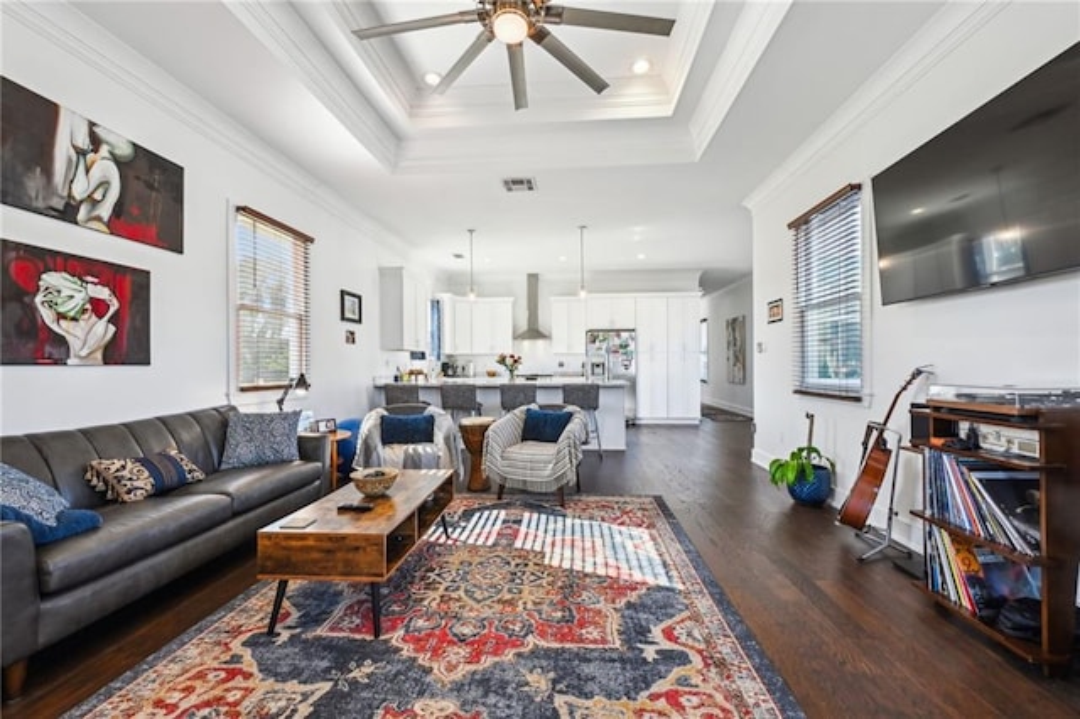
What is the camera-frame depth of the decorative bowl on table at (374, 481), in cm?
239.1
